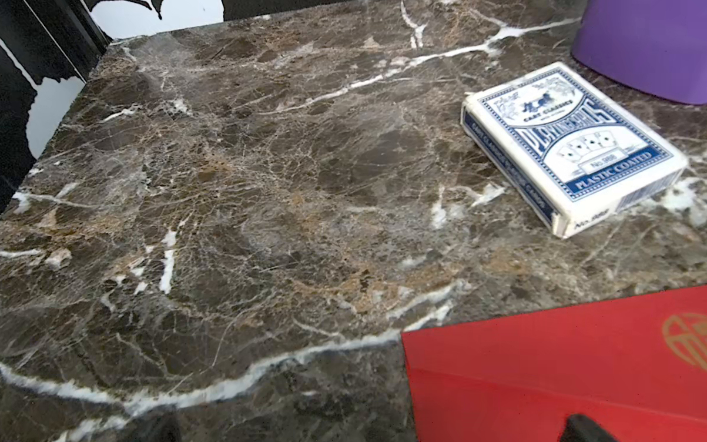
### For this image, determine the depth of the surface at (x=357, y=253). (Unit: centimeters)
20.3cm

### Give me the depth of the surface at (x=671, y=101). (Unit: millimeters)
227mm

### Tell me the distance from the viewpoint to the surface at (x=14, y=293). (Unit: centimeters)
22.3cm

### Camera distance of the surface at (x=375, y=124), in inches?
10.1in

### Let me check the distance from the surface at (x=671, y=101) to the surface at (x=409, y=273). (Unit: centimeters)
18.6cm

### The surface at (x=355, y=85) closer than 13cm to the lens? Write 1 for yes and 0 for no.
0

